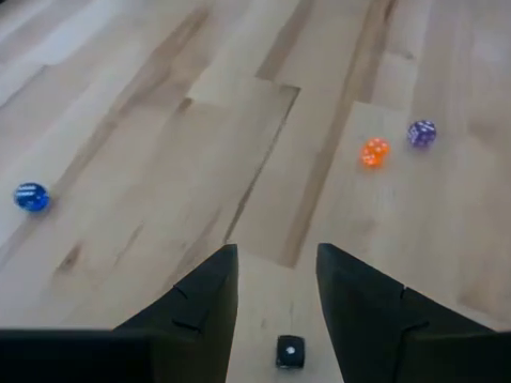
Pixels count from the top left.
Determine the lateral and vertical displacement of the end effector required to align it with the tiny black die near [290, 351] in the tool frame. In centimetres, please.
Right by 0.9 centimetres / down by 6.9 centimetres.

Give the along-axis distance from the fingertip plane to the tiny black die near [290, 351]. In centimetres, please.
About 3.1 centimetres.

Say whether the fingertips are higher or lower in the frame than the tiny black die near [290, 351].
Higher.

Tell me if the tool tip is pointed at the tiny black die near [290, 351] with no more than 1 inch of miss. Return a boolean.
False

